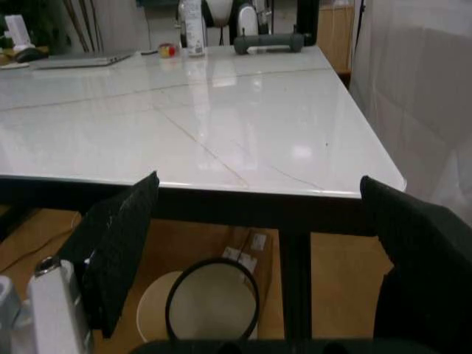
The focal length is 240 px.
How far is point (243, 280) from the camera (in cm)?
65.2
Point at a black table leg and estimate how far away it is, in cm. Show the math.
Location: (296, 251)
Opposite edges: (281, 285), (310, 284)
Size in pixels = √((310 − 281)² + (285 − 284)²) = 29 px
Actual size ≈ 4.4 cm
Depth = focal length × actual size ÷ size in pixels = 240 × 4.4 ÷ 29 = 36.4 cm
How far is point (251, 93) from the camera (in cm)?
45.1
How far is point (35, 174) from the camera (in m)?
0.29
